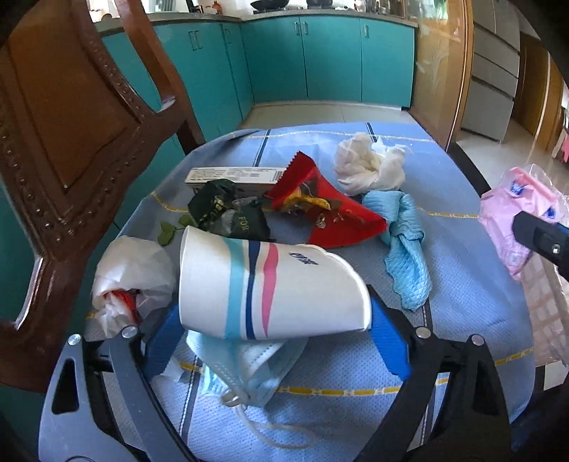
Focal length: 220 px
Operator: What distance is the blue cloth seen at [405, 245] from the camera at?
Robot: 14.1 centimetres
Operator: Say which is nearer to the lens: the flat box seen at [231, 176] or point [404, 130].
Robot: The flat box seen at [231, 176]
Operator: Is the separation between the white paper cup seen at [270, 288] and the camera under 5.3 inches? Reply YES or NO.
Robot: YES
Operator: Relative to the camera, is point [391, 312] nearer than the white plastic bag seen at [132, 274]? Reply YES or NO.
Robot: YES
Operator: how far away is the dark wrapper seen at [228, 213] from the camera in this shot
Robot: 14.9 centimetres
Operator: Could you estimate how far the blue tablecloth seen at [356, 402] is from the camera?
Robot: 9.6 centimetres
